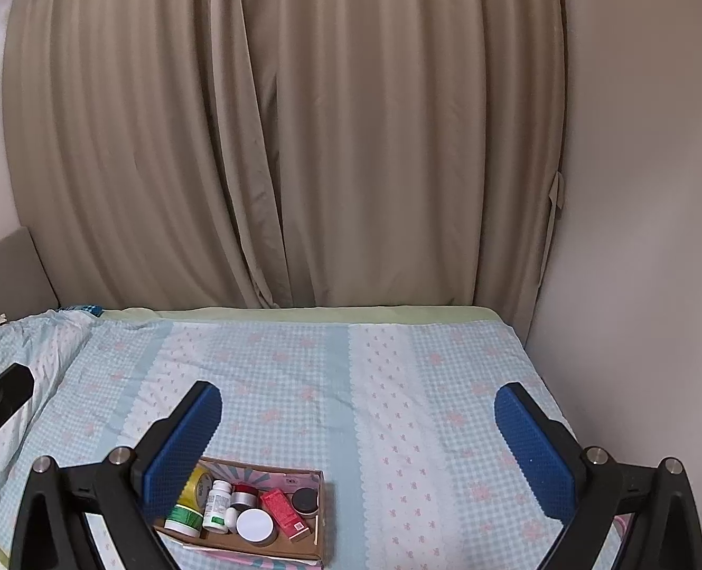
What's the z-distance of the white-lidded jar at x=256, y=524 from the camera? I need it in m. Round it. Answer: 0.42 m
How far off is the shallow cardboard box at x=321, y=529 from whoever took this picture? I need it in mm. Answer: 390 mm
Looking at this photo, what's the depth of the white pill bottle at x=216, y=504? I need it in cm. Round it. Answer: 44 cm
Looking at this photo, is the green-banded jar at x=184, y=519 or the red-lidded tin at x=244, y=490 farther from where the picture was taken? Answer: the red-lidded tin
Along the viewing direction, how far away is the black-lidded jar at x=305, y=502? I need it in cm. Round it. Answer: 46 cm
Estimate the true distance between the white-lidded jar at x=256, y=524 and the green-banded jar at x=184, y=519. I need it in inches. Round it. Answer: 5 in
